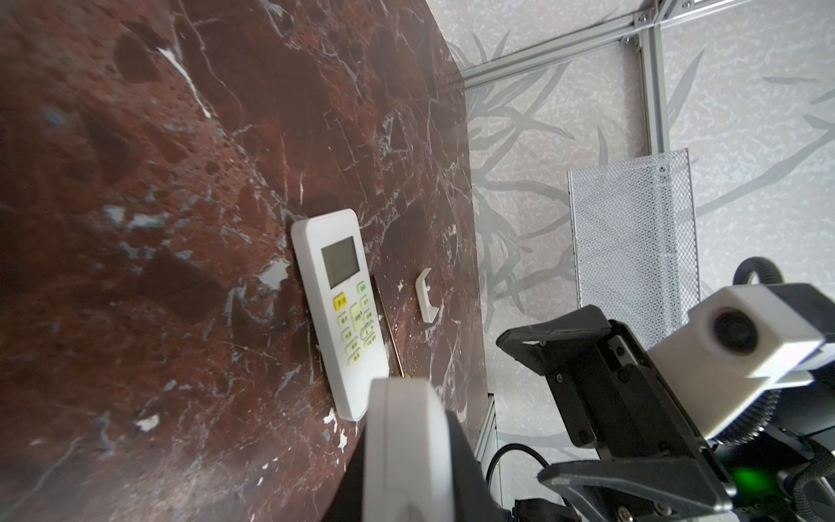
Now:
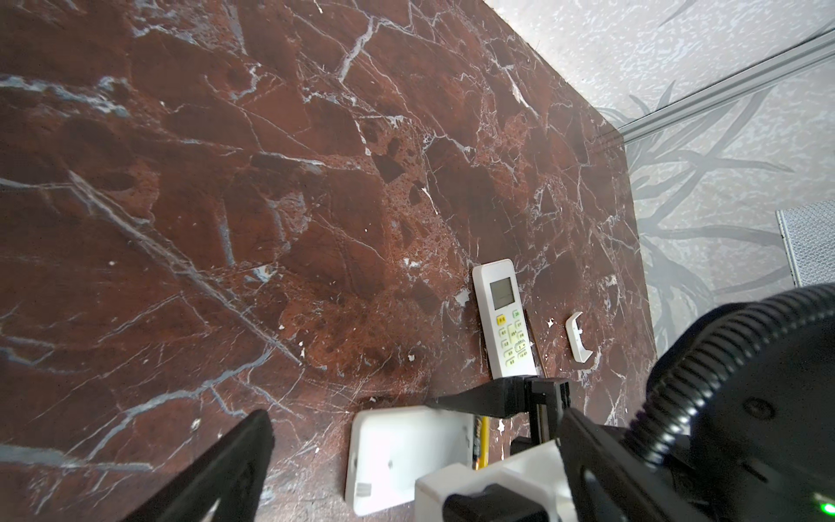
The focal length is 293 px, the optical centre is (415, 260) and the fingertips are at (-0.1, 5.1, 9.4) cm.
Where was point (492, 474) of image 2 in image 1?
out of view
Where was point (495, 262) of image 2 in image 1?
[330, 213]
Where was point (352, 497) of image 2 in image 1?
out of view
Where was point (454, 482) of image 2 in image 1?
out of view
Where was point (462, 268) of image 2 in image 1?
[272, 224]
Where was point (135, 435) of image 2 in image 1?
out of view
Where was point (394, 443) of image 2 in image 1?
out of view
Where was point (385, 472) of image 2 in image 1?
out of view
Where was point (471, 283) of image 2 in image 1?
[290, 249]
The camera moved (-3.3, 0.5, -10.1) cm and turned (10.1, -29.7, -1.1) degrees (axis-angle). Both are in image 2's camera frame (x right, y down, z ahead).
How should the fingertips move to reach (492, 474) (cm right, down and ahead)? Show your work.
In image 1: out of view, so can't triangulate
Estimated depth: about 12.1 cm
Right of the camera: about 3.2 cm
Down from the camera: about 8.3 cm
Offset = (right, down, depth) - fingertips = (3.2, 8.3, 12.1) - (-0.1, 5.1, 9.4) = (3.3, 3.2, 2.7) cm
Would the fingertips close on that exact spot? no
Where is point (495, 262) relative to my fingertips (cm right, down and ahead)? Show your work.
In image 1: (330, 213)
Lens distortion: small, but non-square pixels can throw off triangulation
Estimated depth: about 29.1 cm
Right of the camera = (x - centre x) * depth / focal length = (495 - 415) * 29.1 / 293 = 7.9 cm
Down from the camera = (y - centre y) * depth / focal length = (262 - 260) * 29.1 / 293 = 0.2 cm
Offset = (right, down, depth) - fingertips = (7.9, 0.2, 29.1) - (-0.1, 5.1, 9.4) = (8.0, -4.9, 19.7) cm
Would the fingertips close on that exact spot? no
